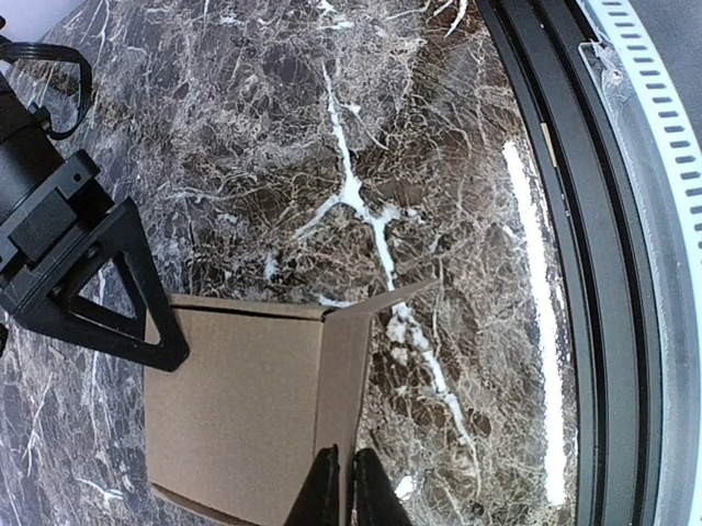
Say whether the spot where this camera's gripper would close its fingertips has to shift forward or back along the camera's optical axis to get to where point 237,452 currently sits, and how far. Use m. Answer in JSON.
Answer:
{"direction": "forward", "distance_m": 0.058}

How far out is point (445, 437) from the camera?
0.621 feet

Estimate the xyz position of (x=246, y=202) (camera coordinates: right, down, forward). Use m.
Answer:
(-0.063, -0.041, 0.239)

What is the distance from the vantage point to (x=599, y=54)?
0.18 m

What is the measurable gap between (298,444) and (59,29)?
63.6cm

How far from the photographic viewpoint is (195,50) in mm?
275

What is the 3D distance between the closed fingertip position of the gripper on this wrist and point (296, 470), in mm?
63

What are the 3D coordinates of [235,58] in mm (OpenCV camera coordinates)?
(-85, -164, 261)

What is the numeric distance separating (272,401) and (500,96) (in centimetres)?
21.2

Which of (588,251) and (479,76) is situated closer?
(588,251)

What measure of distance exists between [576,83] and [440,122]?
0.321ft

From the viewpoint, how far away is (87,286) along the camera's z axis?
27.3cm

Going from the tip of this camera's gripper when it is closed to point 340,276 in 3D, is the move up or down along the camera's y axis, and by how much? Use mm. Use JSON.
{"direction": "up", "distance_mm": 47}

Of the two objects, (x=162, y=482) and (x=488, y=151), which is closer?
(x=162, y=482)

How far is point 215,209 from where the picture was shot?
0.24 m

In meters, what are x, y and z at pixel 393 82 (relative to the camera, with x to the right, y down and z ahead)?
(0.033, -0.117, 0.222)

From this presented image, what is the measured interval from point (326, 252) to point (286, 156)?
0.07 metres

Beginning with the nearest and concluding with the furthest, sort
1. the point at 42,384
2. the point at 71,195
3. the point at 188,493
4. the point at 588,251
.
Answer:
the point at 71,195 < the point at 188,493 < the point at 588,251 < the point at 42,384

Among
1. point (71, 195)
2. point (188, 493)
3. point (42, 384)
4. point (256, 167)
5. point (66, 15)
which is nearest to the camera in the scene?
point (71, 195)

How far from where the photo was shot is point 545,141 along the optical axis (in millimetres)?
193

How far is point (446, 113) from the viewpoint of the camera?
0.692 feet

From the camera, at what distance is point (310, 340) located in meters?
0.15

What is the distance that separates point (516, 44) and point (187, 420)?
297 millimetres

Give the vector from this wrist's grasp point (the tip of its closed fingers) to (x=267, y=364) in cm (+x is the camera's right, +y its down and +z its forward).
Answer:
(-3.4, -1.2, 6.0)

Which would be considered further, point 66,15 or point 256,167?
point 66,15

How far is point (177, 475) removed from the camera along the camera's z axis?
0.510 feet

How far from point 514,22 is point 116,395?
0.41m
